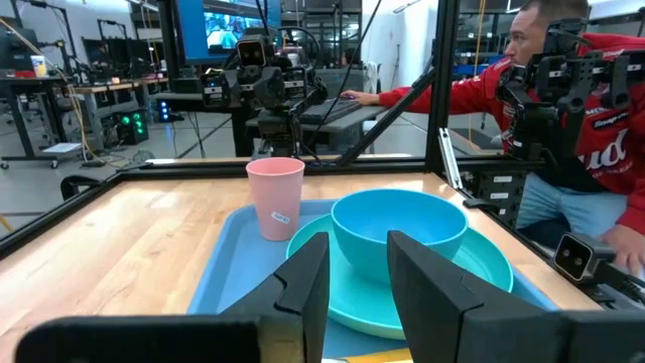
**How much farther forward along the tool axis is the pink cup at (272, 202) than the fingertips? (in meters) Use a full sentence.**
The along-axis distance from the fingertips to the pink cup at (272, 202) works out to 0.317 m.

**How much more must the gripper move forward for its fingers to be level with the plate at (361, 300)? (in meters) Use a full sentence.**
The forward distance from the fingertips along the tool axis to the plate at (361, 300) is 0.190 m.

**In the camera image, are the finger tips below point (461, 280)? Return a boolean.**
False.

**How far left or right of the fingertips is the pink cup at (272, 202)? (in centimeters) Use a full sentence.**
The off-center distance of the pink cup at (272, 202) from the gripper centerline is 8.3 cm to the left.

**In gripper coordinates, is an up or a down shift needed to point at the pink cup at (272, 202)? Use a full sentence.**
To aim directly at the pink cup at (272, 202), the end effector must shift, in its own frame, down.

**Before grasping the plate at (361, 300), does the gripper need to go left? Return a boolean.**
False

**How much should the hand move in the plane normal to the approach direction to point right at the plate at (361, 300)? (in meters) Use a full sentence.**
To center the plate at (361, 300) on the tool axis, the gripper moves 0.028 m to the right and 0.181 m down.

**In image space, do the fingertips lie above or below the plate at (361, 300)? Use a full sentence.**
In the photo, the fingertips are above the plate at (361, 300).

